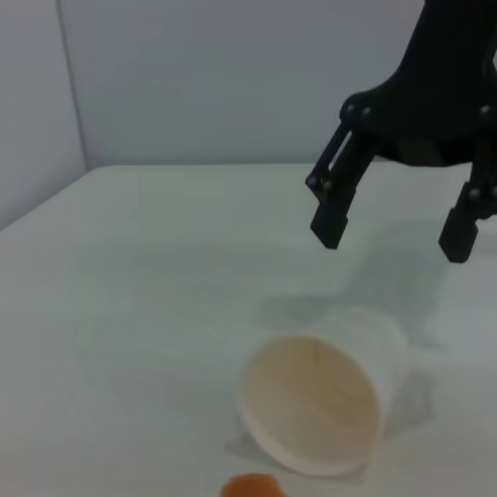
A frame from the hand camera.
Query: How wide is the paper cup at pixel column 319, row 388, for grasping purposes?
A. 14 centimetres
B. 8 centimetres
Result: B
